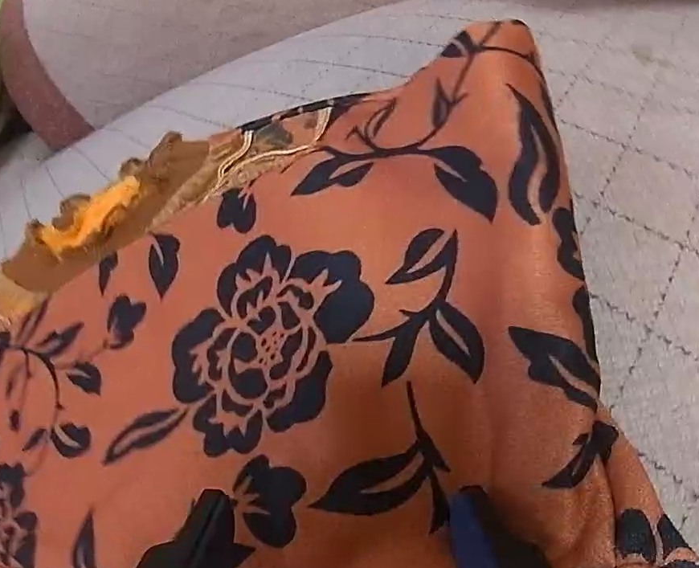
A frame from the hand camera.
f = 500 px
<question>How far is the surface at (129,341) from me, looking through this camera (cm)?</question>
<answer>Approximately 18 cm.</answer>
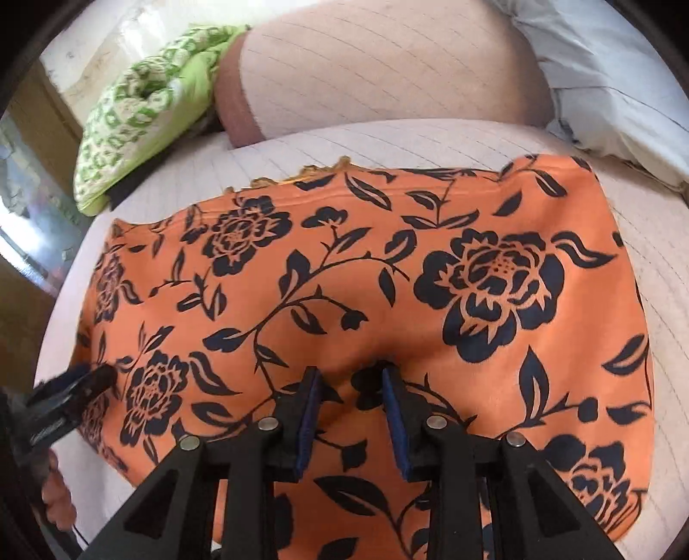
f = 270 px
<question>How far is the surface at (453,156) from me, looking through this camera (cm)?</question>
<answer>Approximately 23 cm.</answer>
